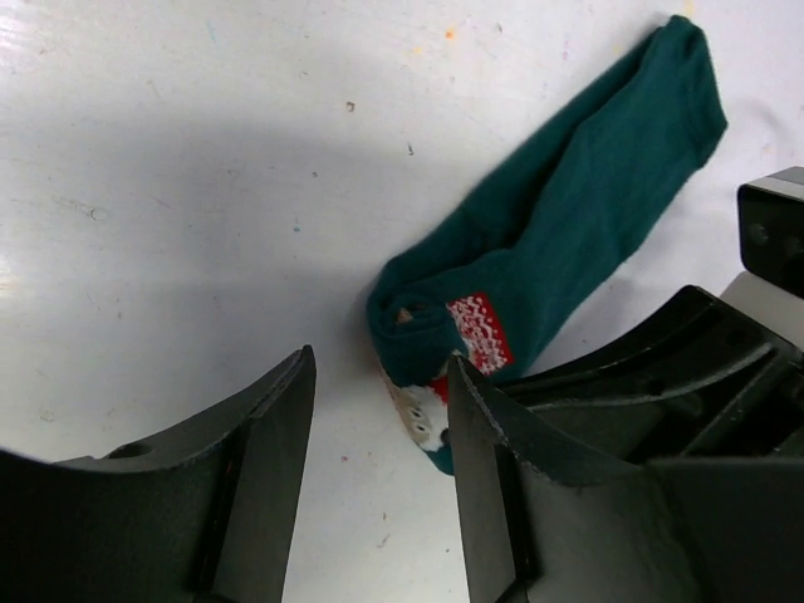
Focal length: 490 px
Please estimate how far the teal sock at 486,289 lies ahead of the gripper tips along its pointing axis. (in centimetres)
4.0 centimetres
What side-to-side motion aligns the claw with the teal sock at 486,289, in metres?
0.037 metres right
